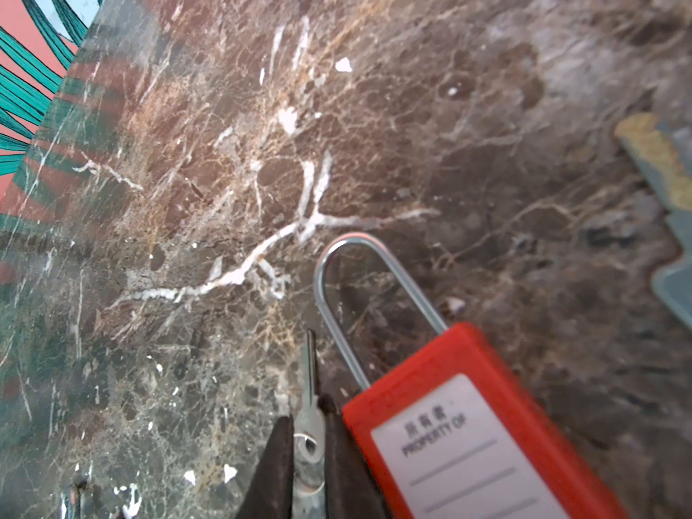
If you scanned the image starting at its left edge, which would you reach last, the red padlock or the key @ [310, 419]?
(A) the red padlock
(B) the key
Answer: A
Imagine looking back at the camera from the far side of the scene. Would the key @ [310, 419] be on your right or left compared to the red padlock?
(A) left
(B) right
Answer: B
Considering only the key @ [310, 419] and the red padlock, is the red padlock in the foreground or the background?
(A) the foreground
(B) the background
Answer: A
